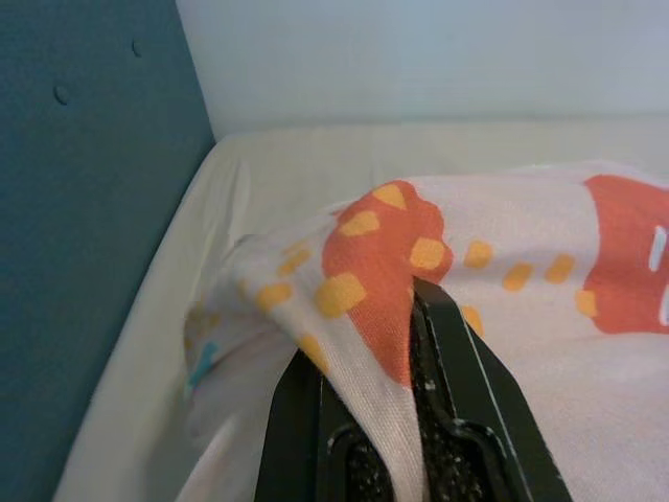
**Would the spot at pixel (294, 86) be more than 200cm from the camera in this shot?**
No

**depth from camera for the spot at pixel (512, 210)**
That's 12.6cm.

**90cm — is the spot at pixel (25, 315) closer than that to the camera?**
Yes

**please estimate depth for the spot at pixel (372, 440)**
The camera is 6.1cm from the spot at pixel (372, 440).

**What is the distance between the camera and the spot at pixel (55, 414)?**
42.7cm from the camera.

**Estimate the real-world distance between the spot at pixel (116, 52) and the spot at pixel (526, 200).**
They're about 62.3cm apart.

